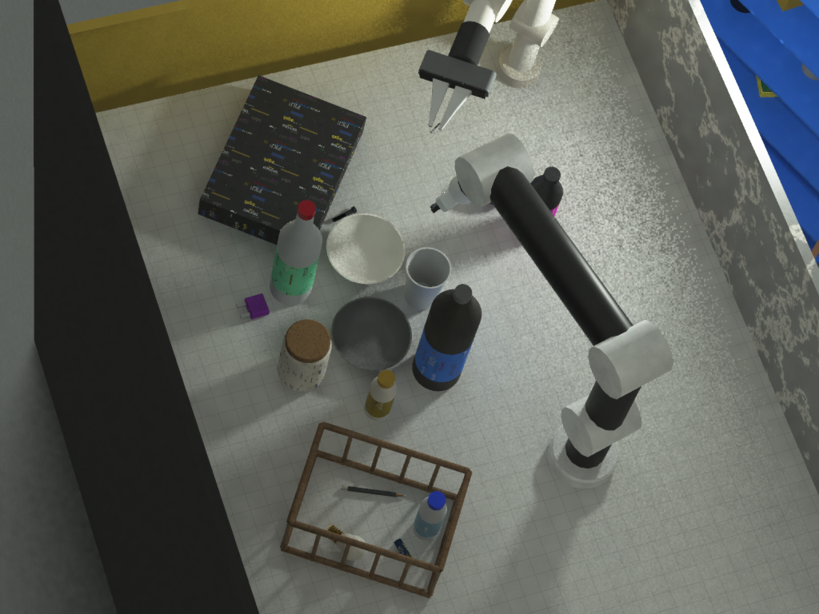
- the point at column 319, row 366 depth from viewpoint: 4.29 metres
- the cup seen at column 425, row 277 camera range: 4.48 metres
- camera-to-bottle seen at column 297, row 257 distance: 4.28 metres
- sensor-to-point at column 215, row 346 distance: 4.39 metres
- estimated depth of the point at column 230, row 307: 4.43 metres
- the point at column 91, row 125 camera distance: 3.96 metres
